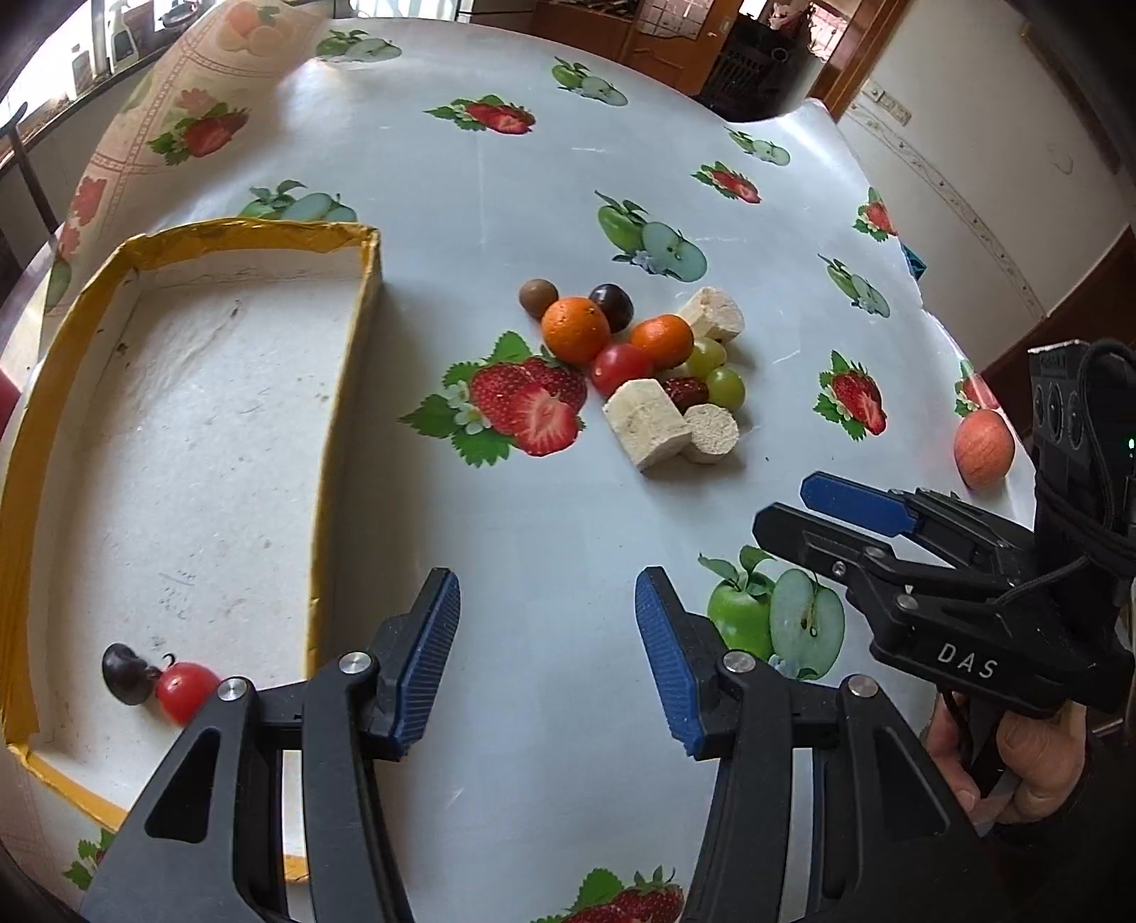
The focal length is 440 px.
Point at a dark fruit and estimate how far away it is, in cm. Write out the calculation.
Location: (617, 306)
Endpoints: (600, 285), (628, 325)
Span in pixels = √((628 − 600)² + (325 − 285)²) = 49 px
Physical span ≈ 2.8 cm
Distance = focal length × physical span / span in pixels = 440 × 2.8 / 49 = 25.1 cm
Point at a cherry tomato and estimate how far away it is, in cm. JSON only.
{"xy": [617, 363], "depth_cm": 21.0}
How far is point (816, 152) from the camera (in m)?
0.399
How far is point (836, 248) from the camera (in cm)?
37.0
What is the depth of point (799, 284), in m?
0.319
